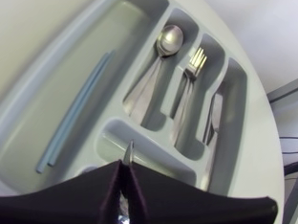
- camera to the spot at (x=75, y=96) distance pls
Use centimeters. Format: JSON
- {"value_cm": 24.0}
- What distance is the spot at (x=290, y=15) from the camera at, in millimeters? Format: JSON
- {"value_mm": 532}
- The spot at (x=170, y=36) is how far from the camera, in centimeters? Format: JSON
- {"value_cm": 34.1}
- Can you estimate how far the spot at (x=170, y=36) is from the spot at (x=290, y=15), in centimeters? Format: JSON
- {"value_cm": 49.4}
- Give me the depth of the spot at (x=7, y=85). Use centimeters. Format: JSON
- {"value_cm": 19.8}
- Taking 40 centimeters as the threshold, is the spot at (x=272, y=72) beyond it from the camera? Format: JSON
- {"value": true}
